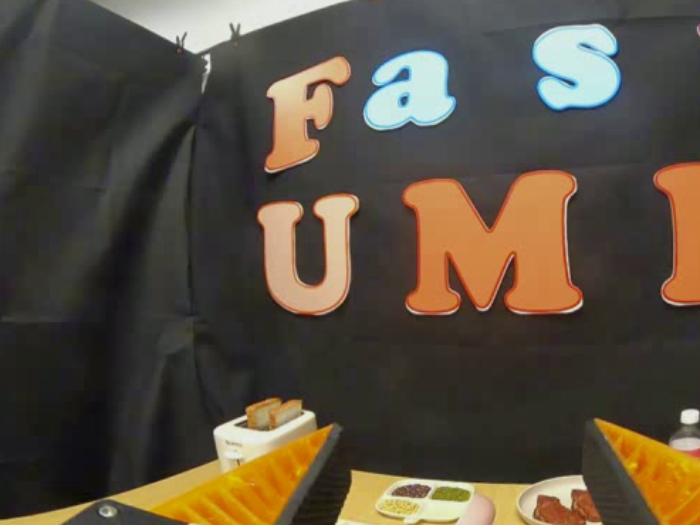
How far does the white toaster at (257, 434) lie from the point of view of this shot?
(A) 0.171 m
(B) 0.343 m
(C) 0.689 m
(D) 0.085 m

C

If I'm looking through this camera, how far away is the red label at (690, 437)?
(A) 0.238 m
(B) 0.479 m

B

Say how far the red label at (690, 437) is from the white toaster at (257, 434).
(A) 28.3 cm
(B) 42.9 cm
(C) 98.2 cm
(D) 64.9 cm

D

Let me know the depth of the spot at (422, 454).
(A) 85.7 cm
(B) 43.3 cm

A

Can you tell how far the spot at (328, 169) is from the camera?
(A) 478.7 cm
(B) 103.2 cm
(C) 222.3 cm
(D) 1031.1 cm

B

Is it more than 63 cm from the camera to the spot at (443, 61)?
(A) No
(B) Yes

B

